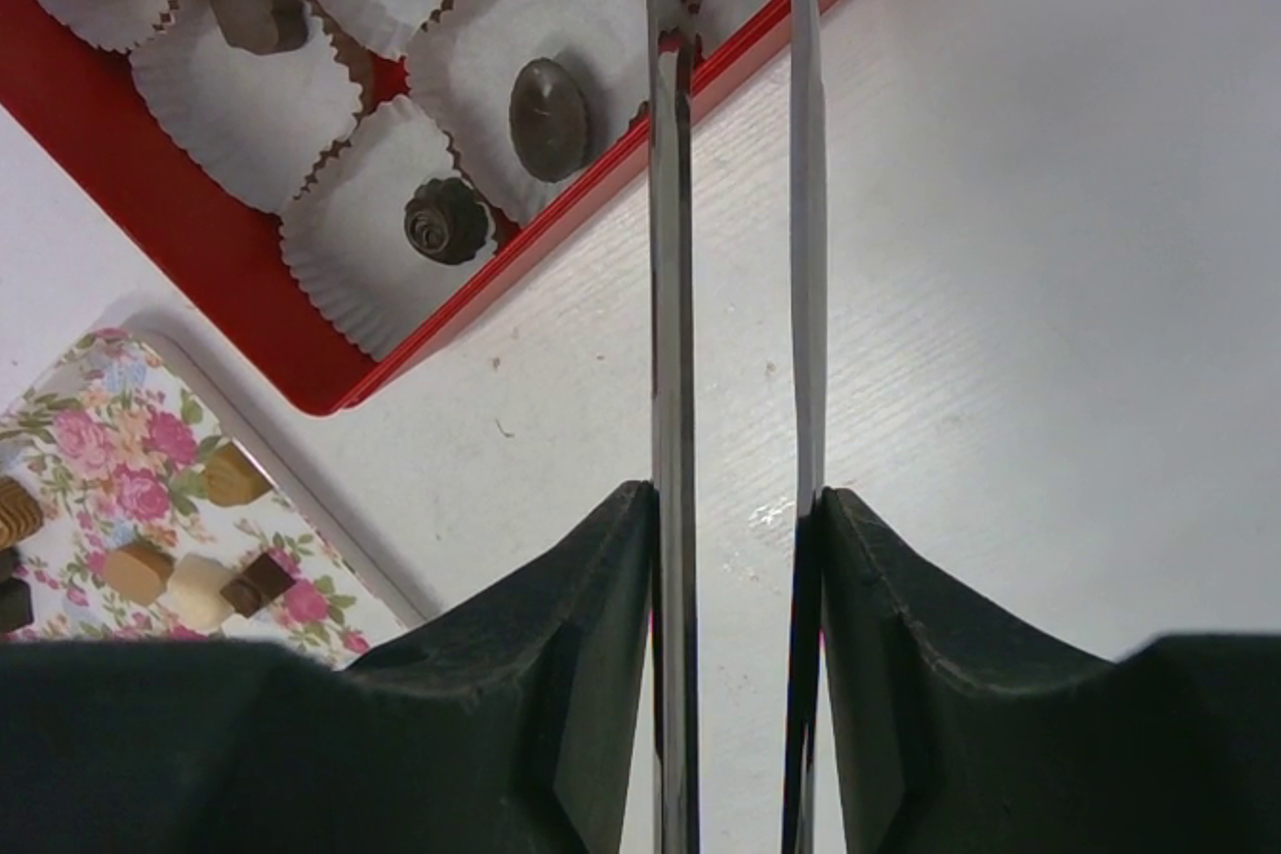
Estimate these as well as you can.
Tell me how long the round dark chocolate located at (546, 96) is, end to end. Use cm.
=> 3.7 cm
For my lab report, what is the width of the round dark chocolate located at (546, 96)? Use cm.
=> 2.5 cm
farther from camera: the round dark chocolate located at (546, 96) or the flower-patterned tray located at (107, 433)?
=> the flower-patterned tray
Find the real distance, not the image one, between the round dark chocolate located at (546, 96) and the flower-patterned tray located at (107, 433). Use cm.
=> 27.1 cm
